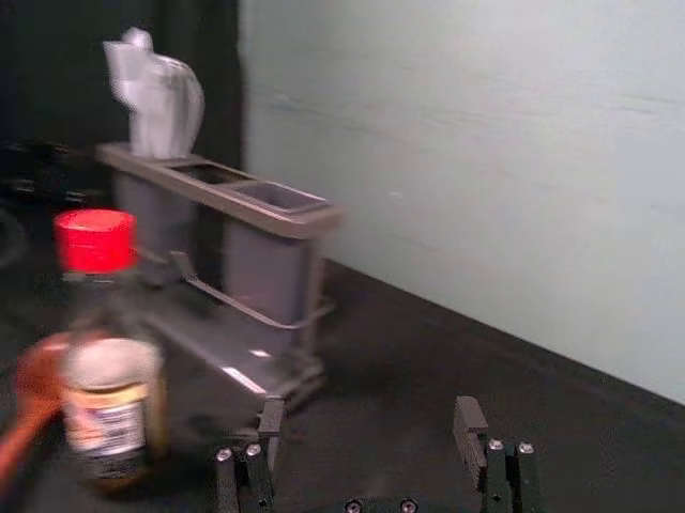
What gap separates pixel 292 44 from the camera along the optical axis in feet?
2.927

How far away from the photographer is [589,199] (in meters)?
0.676

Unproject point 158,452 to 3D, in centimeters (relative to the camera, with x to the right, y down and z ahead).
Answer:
(-12.2, 13.1, 28.0)

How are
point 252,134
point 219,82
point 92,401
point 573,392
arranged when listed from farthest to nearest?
point 252,134
point 219,82
point 573,392
point 92,401

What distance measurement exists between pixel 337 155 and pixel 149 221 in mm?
593

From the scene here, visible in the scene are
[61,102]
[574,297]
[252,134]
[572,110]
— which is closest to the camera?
[572,110]

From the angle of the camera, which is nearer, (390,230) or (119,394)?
(119,394)

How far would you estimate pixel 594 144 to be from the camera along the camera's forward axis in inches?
25.61

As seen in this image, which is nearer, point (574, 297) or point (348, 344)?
point (348, 344)

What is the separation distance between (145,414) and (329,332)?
23.2cm

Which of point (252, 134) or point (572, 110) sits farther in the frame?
point (252, 134)

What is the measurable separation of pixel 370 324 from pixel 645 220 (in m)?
0.482

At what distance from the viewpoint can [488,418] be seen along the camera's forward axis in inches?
14.75

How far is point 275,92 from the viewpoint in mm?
954

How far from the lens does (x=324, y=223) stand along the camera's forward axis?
28.5 centimetres

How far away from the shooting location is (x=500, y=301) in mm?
808

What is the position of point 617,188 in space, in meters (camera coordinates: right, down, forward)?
(0.428, -0.108, 0.651)

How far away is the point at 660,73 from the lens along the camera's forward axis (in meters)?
0.583

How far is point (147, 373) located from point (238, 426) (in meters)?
0.109

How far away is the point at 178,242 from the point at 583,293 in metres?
0.661

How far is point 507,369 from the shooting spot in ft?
1.434

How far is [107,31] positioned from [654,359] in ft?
3.763

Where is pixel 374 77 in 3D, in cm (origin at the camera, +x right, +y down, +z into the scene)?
(6.3, -35.1, 81.7)
